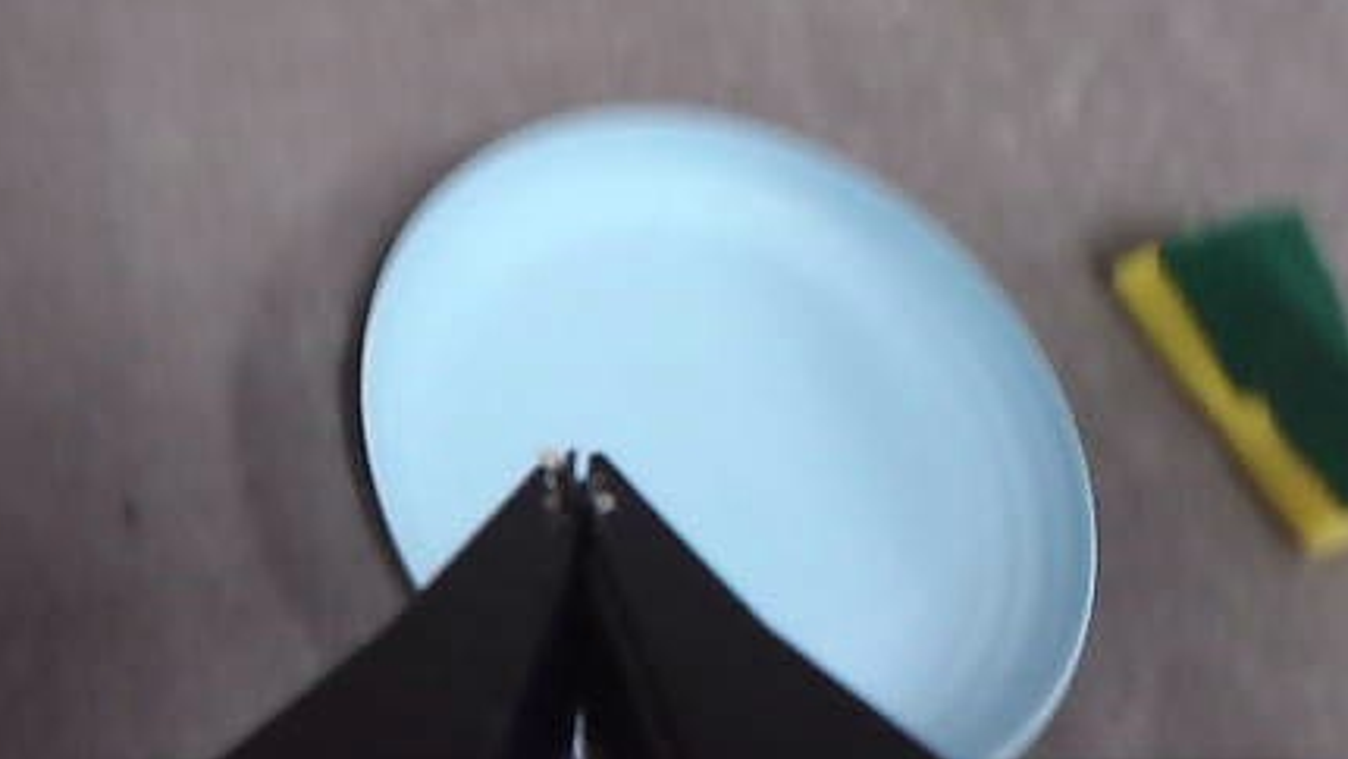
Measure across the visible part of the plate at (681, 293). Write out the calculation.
Real size ≈ 21.0 cm
Edges: (380, 282), (1092, 524)
Apparent size = sqrt((1092 - 380)^2 + (524 - 282)^2) = 752 px
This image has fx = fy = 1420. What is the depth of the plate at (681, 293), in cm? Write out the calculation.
Distance from the camera = focal length * real size / apparent size = 1420 * 21.0 / 752 = 39.7 cm
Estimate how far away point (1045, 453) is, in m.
0.413
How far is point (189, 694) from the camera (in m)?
0.315
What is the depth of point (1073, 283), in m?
0.478
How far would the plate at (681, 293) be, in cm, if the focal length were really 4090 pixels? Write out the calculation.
Distance from the camera = focal length * real size / apparent size = 4090 * 21.0 / 752 = 114.2 cm
